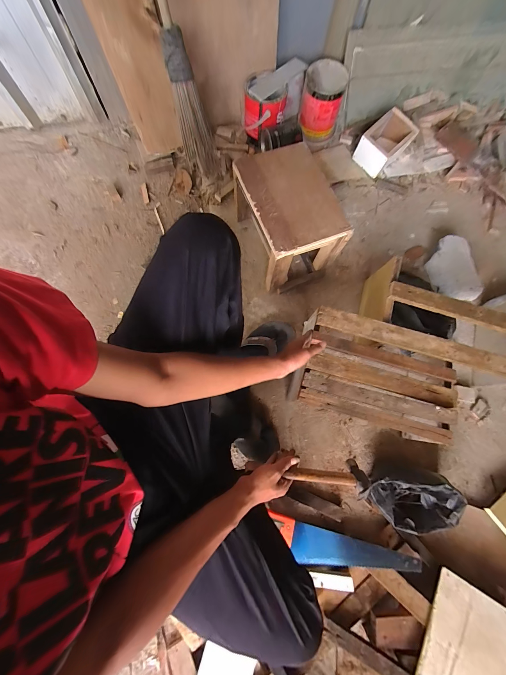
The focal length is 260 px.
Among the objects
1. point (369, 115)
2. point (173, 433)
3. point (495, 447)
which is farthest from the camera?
point (369, 115)

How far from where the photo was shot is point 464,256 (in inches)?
31.16

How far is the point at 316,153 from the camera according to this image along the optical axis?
0.987m

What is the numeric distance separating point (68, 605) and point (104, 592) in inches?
3.89

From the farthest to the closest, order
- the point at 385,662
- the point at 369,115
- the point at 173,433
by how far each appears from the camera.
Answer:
the point at 369,115 > the point at 385,662 > the point at 173,433

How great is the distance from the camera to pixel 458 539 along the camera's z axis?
66.3 centimetres

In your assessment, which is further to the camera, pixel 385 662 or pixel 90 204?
pixel 90 204

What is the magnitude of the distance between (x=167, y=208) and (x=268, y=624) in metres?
1.220

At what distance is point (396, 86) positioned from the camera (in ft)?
3.188

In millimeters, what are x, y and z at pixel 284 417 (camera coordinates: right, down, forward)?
(90, 231, 737)

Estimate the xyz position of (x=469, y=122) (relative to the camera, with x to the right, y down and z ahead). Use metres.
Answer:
(0.877, -0.872, 1.038)

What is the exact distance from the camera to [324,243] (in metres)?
0.667

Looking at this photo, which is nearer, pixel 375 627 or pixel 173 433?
pixel 173 433

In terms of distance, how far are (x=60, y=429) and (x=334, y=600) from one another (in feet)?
2.452

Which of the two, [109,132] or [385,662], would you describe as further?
[109,132]

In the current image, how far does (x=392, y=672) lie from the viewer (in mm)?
545

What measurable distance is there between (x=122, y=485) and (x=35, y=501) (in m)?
0.114

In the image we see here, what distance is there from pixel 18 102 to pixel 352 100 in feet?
4.099

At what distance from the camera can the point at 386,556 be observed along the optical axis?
0.630 meters

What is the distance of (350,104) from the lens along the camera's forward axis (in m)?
0.991

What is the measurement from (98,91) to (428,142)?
129.0cm

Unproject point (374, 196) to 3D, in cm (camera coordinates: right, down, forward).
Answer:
(45.5, -52.9, 96.1)

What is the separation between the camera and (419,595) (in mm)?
597
